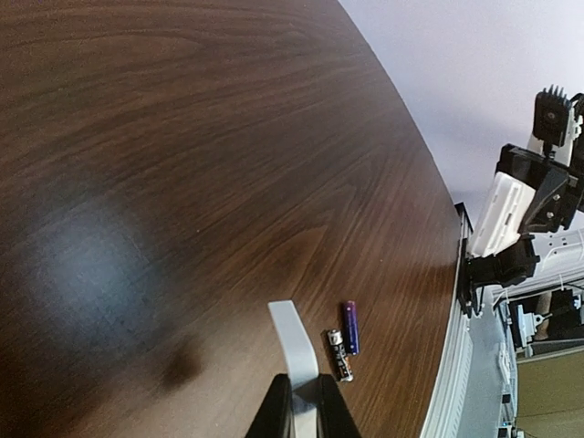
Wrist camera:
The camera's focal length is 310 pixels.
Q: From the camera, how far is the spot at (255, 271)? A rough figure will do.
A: 8 inches.
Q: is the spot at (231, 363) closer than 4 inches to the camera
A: No.
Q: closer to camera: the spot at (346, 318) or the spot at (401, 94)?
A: The spot at (346, 318).
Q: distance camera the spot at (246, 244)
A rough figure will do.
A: 8 inches.
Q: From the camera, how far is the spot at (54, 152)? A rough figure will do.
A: 5 inches.
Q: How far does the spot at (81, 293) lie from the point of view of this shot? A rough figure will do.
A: 4 inches.
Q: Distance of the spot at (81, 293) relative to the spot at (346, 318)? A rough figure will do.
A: 7 inches.
